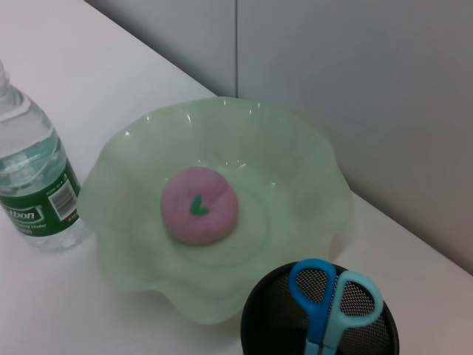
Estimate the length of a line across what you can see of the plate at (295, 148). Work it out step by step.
Physical size ≈ 21.3 cm
Edges: (103, 268), (321, 134)
Size in the image = √((321 - 103)² + (268 - 134)²) = 256 px
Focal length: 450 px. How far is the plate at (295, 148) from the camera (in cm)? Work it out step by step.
Distance = focal length × physical size / size in the image = 450 × 21.3 / 256 = 37.4 cm
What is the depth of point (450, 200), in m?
0.357
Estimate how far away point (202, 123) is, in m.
0.429
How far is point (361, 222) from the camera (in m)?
0.406
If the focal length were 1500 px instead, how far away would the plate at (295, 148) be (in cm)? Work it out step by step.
Distance = focal length × physical size / size in the image = 1500 × 21.3 / 256 = 124.8 cm
